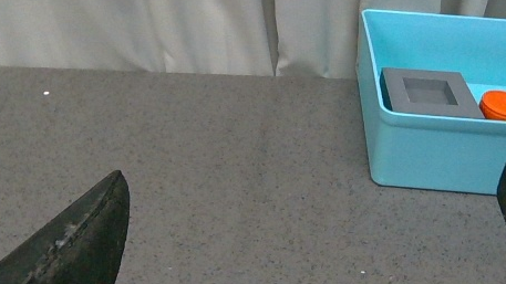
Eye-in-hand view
From the hand's current position, the box at (427, 151) is to the right.
The along-axis distance from the fingertips to the box at (427, 151) works out to 0.270 metres.
